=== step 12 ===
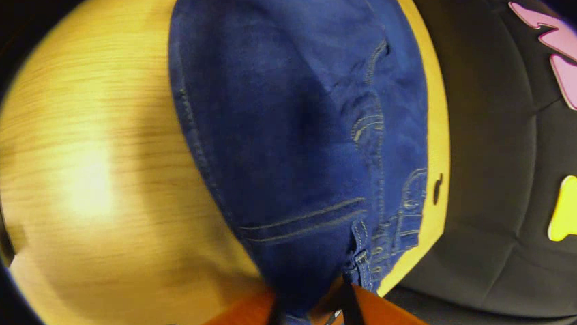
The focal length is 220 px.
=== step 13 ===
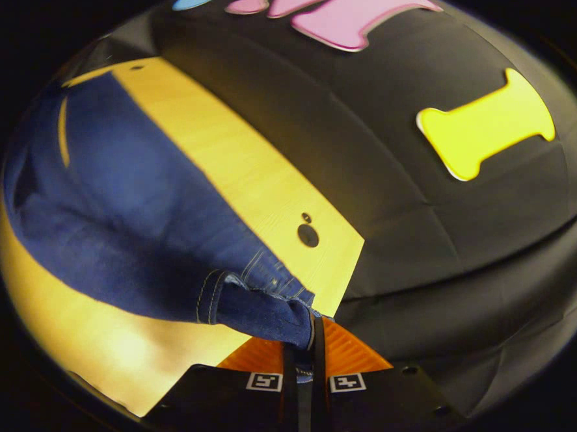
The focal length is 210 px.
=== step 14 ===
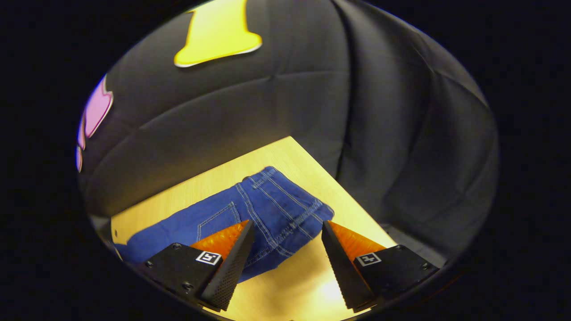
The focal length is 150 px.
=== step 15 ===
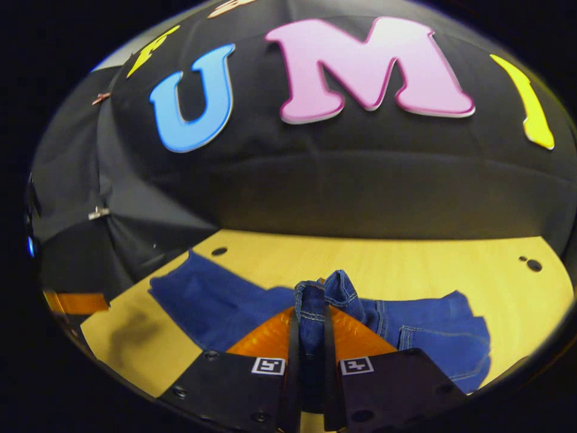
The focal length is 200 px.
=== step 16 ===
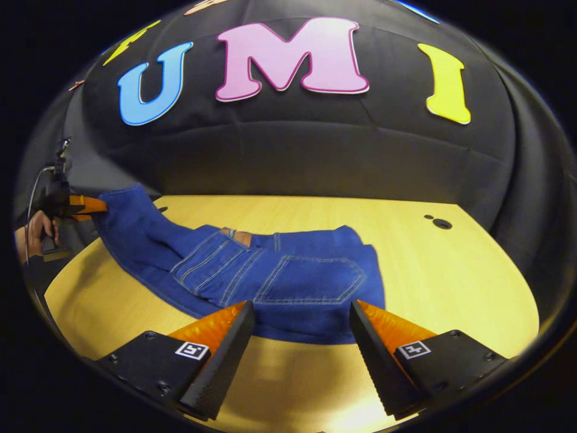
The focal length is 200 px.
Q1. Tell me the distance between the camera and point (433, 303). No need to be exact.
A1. 19cm

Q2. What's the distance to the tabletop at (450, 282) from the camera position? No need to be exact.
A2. 22cm

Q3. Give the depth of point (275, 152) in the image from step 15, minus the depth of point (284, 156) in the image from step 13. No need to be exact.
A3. -12cm

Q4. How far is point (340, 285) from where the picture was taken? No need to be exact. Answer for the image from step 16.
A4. 22cm

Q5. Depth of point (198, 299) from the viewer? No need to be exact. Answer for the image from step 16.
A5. 24cm

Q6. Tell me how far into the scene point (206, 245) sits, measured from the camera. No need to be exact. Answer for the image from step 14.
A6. 8cm

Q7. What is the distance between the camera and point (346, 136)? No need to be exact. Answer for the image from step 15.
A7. 33cm

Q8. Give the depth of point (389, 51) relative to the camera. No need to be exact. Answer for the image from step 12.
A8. 18cm

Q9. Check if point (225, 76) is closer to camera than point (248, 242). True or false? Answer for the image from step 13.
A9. False

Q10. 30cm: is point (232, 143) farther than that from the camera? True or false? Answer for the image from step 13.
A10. True

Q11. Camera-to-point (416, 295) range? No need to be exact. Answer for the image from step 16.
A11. 22cm

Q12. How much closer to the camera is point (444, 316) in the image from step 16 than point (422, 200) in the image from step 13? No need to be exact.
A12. 23cm

